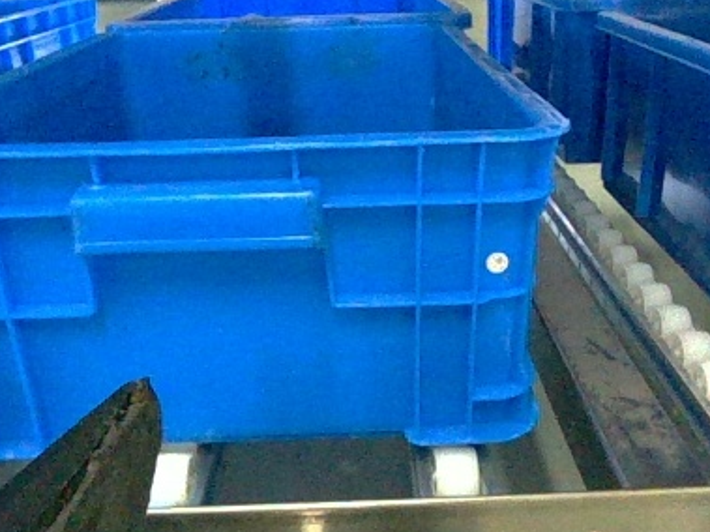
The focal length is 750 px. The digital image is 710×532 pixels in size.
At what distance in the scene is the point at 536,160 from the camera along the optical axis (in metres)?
0.321

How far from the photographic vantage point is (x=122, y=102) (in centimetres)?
70.6

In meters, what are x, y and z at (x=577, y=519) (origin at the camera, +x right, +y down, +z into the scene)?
(0.095, 0.109, 0.315)

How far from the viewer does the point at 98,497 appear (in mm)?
81

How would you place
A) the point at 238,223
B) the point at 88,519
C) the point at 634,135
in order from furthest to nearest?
1. the point at 634,135
2. the point at 238,223
3. the point at 88,519

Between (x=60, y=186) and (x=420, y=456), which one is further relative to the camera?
(x=420, y=456)

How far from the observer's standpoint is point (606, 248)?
0.606 meters

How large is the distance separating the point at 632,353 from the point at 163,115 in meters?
0.476

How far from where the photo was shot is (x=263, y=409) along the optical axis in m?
0.363

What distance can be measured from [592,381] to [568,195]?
29.4 centimetres

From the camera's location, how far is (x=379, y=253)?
0.328 metres

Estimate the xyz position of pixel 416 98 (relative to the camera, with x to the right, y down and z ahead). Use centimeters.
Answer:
(5.9, -16.0, 71.8)

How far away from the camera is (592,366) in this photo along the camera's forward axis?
437 millimetres

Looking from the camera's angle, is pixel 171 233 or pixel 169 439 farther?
pixel 169 439

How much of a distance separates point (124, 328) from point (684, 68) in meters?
0.435

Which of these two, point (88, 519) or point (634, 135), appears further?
point (634, 135)

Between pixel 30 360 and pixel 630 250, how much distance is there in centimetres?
44.9

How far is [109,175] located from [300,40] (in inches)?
16.73

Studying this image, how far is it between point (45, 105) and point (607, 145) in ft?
1.602

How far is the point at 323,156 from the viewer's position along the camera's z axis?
0.311 metres

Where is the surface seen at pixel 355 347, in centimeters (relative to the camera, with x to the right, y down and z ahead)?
(0.0, 3.8, 34.9)

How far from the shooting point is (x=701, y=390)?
0.456 metres

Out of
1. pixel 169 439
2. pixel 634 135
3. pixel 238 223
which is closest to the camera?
pixel 238 223
